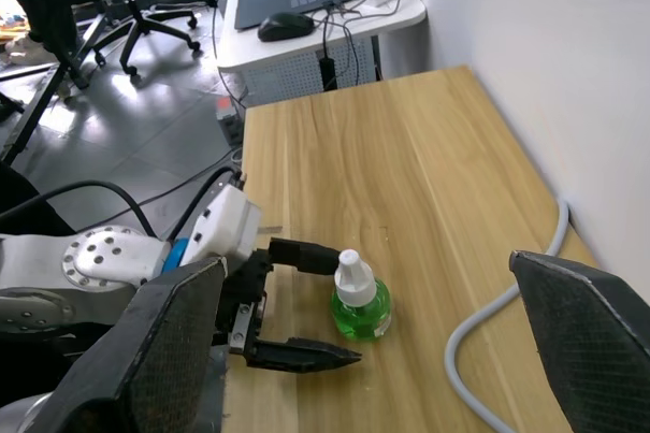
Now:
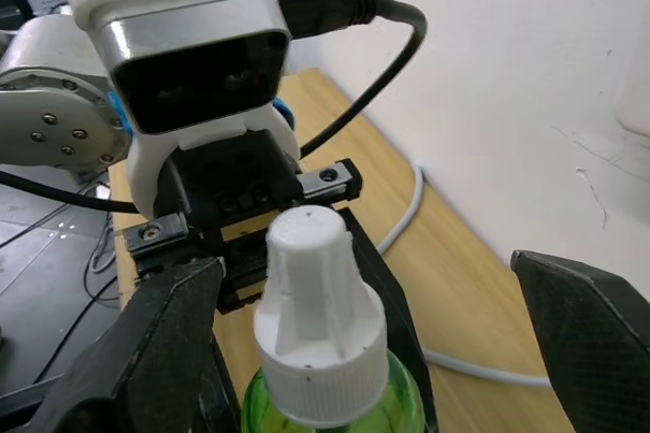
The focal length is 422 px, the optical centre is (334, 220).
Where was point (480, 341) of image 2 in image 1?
out of view
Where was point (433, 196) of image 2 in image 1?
[576, 239]
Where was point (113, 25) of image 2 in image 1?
moved
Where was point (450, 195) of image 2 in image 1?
[599, 245]
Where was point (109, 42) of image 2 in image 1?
moved
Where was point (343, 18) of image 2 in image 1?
moved
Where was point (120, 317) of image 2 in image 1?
on the gripper
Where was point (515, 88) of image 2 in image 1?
out of view
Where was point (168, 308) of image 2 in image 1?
on the gripper
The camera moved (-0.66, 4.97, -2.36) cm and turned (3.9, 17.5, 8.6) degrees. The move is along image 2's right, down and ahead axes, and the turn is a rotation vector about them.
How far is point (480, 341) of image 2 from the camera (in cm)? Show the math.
Match in image 1: out of view, so can't triangulate
Estimated depth ≈ 32.1 cm
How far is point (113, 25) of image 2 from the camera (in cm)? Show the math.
Match in image 1: it moved, so can't triangulate
Estimated depth ≈ 8.4 cm
